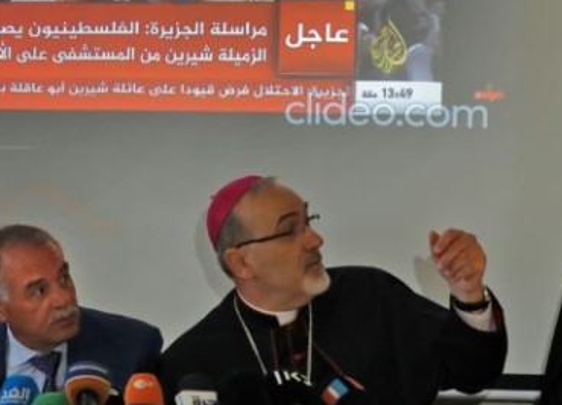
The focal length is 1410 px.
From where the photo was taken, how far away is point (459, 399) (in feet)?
14.6

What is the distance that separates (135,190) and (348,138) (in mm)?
712

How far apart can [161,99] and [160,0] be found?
318mm

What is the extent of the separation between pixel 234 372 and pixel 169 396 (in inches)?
40.7

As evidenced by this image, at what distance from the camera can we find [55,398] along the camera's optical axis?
112 inches

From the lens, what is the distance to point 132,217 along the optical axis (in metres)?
4.56

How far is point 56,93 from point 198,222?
0.62m

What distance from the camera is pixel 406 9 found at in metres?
4.42

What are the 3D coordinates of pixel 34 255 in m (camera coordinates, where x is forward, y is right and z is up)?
(3.98, -0.70, -0.15)

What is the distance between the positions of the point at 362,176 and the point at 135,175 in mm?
734

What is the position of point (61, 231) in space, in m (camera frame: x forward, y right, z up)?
(4.58, -0.72, -0.09)

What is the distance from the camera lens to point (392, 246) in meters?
4.45

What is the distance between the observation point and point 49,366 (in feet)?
13.0

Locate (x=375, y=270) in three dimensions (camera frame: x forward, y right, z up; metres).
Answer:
(4.25, 0.29, -0.21)

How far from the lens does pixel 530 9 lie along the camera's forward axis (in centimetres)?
439

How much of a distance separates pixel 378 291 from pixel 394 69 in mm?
742

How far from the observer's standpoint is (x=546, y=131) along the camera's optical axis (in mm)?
4392

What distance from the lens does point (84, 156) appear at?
4.56 metres
